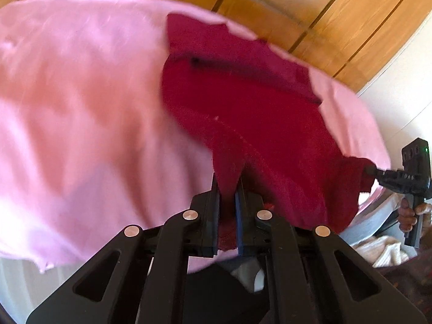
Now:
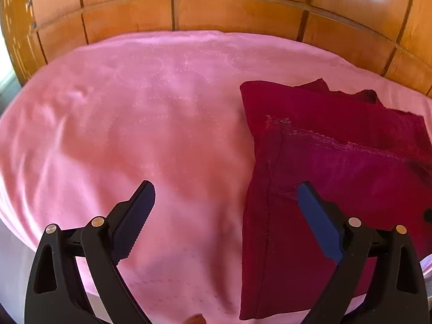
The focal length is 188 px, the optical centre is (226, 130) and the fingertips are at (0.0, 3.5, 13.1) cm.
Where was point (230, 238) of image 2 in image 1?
[144, 156]
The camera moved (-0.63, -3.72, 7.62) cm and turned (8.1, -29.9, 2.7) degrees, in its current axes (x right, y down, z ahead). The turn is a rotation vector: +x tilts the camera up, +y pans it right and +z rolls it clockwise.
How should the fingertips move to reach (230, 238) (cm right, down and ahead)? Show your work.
Same point in image 1: (144, 156)
Lens distortion: too large to triangulate
Depth ≈ 15.4 cm
Right of the camera ≈ 0.3 cm
Down from the camera ≈ 10.1 cm
Offset = (right, down, depth) − fingertips = (0.3, 10.1, 15.4) − (0.0, 3.5, 13.1) = (0.3, 6.6, 2.3) cm
If I closed now, would that point be between the fingertips? no
